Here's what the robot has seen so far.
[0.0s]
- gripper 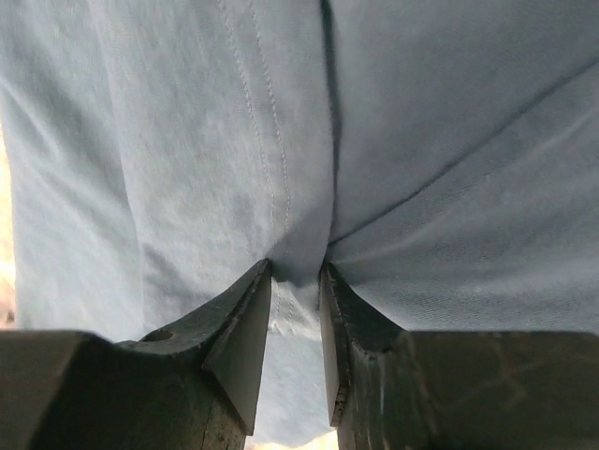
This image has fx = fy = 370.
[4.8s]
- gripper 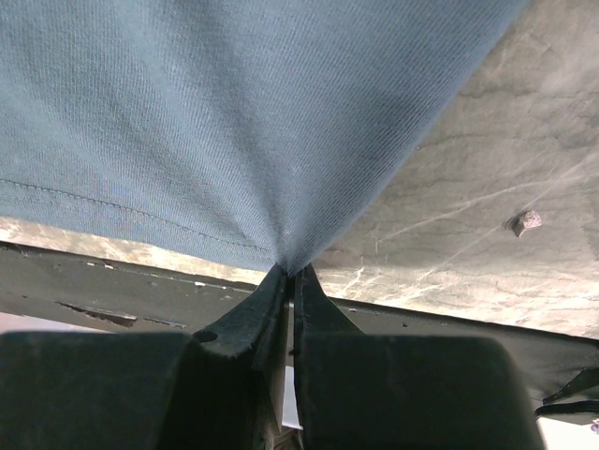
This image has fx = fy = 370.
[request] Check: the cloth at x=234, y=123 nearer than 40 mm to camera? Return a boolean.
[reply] False
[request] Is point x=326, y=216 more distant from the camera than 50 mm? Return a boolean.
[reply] True
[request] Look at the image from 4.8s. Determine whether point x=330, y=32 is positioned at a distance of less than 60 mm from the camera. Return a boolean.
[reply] False
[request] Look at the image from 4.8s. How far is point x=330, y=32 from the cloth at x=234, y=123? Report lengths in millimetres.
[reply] Taking depth into account, point x=330, y=32 and the cloth at x=234, y=123 are 35 mm apart.
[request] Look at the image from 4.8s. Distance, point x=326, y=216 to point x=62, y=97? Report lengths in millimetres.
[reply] In the real scene, point x=326, y=216 and point x=62, y=97 are separated by 79 mm, point to point.
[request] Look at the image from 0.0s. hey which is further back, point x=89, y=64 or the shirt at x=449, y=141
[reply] Out of point x=89, y=64 and the shirt at x=449, y=141, the one further from the camera is point x=89, y=64.
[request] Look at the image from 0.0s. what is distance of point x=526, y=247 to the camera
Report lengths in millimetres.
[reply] Seen from the camera, point x=526, y=247 lies at a depth of 111 mm.
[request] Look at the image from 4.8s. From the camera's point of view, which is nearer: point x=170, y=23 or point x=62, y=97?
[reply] Weighing point x=170, y=23 against point x=62, y=97 for camera distance, the nearer is point x=170, y=23.
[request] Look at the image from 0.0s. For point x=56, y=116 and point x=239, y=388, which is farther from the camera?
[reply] Given point x=56, y=116 and point x=239, y=388, the farther one from the lens is point x=56, y=116.
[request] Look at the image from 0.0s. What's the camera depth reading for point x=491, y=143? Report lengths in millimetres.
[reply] The depth at point x=491, y=143 is 99 mm.
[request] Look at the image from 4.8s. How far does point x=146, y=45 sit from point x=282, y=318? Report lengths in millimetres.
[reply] distance from point x=282, y=318 to point x=146, y=45 is roughly 69 mm
